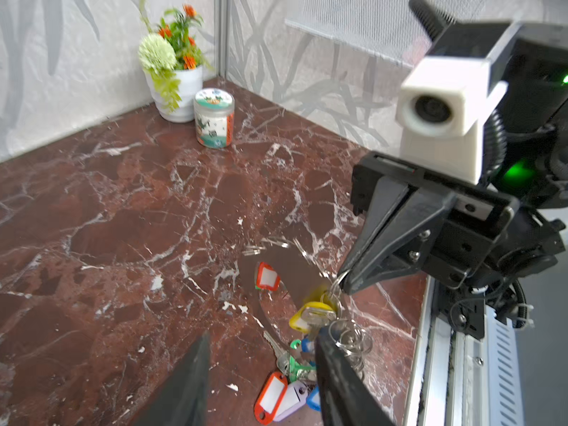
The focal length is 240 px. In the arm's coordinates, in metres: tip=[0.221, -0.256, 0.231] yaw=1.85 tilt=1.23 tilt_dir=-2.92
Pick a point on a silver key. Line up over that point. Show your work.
Silver key: pixel (281, 354)
Spot straight below the gripper: (227, 416)
Error right in the picture ≈ 0.061 m
Error up in the picture ≈ 0.057 m
Picture right, in the arm's axes = (cos(yaw), sin(yaw)) = (cos(1.85), sin(1.85)) = (-0.276, 0.961)
Picture up, in the arm's axes = (-sin(yaw), cos(yaw)) = (-0.961, -0.276)
Move = error right × picture right + error up × picture up = 0.061 × (-0.276, 0.961) + 0.057 × (-0.961, -0.276) = (-0.072, 0.043) m
Goal = tip + move = (0.221, -0.256) + (-0.072, 0.043) = (0.149, -0.213) m
Length of the move = √((-0.072)² + 0.043²) = 0.084 m
Already lined up (within 0.02 m)? 0.084 ≥ 0.02, so no
